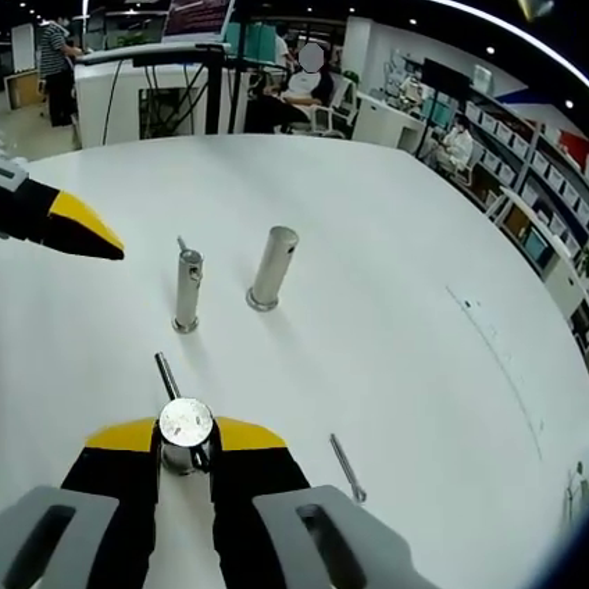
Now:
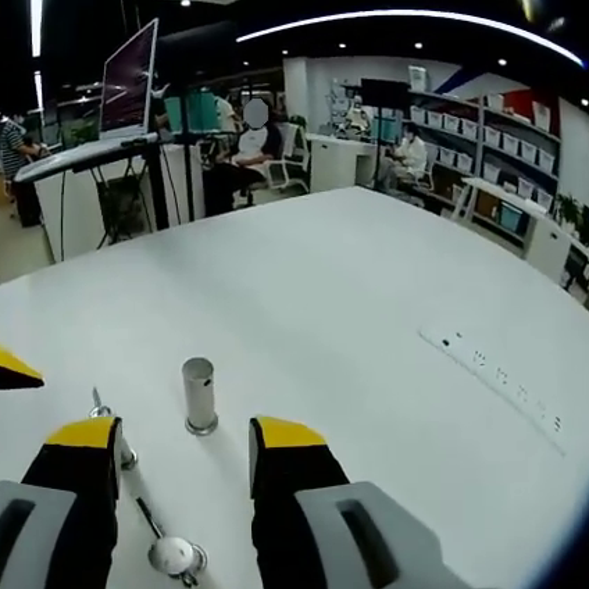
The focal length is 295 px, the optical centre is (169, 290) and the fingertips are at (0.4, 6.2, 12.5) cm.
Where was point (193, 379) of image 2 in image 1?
[279, 243]
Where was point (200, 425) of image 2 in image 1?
[263, 300]
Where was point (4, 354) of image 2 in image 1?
[82, 209]
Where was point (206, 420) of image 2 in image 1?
[271, 295]
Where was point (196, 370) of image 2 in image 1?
[284, 234]
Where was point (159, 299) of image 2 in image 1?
[216, 188]
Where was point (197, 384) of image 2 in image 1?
[282, 248]
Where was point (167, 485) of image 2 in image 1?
[221, 355]
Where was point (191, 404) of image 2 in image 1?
[262, 273]
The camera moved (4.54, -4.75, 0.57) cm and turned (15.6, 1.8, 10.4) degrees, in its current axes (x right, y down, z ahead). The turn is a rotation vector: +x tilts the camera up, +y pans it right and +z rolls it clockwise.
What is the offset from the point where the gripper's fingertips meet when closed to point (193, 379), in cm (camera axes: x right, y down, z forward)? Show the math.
Match in image 1: (279, 243)
Lens distortion: too large to triangulate
Depth by eye ~ 17.5 cm
Right of the camera ~ 1.5 cm
Down from the camera ~ 5.5 cm
From the fingertips = (right, down, depth) - fingertips = (1.5, 5.5, 17.5) - (0.4, 6.2, 12.5) = (1.1, -0.7, 5.0) cm
Between the fingers? no
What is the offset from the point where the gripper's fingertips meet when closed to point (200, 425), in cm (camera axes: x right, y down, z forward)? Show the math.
Match in image 1: (263, 300)
Lens distortion: small
Without the rotation = (263, 300) rotated by (-15.6, -1.8, -10.4) degrees = (264, 365)
Parallax in x = 264 - 200 = 64 px
Pixels from centre = 264 - 169 = 95 px
Depth = (focal length * move right - pixels from centre * move ahead) / parallax = (295 * 4.54 - 95 * 0.57) / 64 = (1339.3 - 54.15) / 64 = 1285.15 / 64 = 20.1 cm
Right of the camera ~ 2.3 cm
Down from the camera ~ 10.1 cm
From the fingertips = (right, down, depth) - fingertips = (2.3, 10.1, 20.1) - (0.4, 6.2, 12.5) = (1.9, 3.9, 7.6) cm
Between the fingers? no
